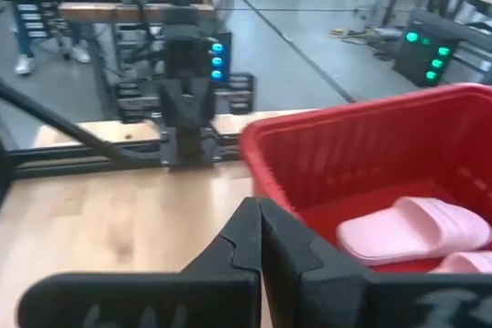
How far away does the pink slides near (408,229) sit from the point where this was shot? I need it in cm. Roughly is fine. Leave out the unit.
49
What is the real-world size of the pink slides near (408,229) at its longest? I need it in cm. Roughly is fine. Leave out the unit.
25
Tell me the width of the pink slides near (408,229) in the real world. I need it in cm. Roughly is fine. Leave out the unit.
10
